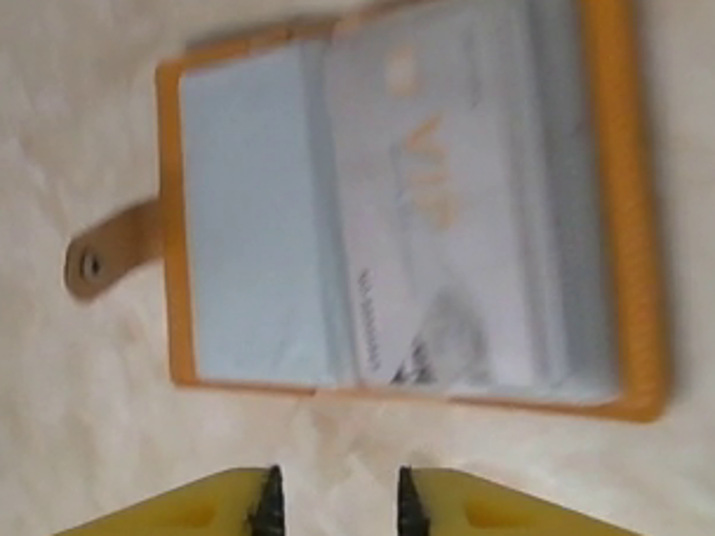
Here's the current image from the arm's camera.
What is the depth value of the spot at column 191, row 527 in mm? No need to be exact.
It's about 79 millimeters away.

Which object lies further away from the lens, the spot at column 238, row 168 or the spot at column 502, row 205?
The spot at column 238, row 168 is further away.

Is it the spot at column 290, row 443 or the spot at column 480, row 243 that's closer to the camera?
The closer one is the spot at column 480, row 243.

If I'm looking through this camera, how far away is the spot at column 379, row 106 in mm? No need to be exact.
229 millimeters, roughly.

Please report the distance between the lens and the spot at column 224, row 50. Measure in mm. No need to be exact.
About 279 millimeters from the camera.

